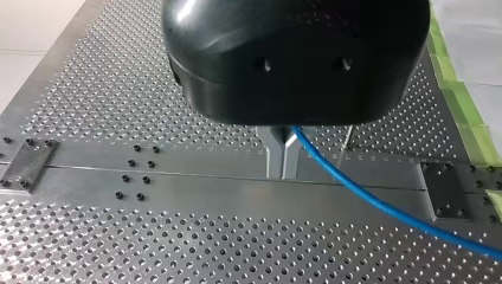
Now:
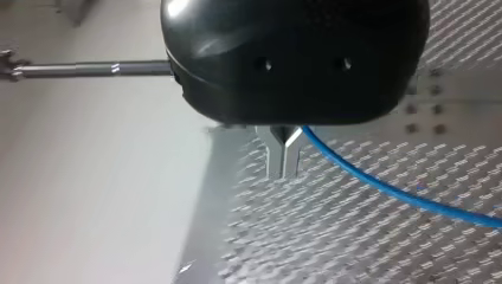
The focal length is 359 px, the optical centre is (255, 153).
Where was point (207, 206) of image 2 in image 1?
out of view
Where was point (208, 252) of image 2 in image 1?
out of view
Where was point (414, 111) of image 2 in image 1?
[128, 181]
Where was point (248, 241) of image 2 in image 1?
out of view
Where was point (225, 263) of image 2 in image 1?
out of view
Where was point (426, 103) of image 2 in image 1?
[139, 175]
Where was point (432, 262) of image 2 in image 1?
out of view
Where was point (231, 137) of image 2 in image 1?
out of view
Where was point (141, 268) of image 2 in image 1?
out of view
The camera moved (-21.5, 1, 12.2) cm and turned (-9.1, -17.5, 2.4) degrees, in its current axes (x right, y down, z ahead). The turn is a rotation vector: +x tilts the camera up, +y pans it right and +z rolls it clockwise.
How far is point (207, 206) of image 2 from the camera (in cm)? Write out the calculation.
Same point in image 1: out of view, so can't triangulate
Depth: about 45.0 cm
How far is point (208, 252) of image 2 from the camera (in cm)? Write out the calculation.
Same point in image 1: out of view, so can't triangulate
Depth: about 41.7 cm
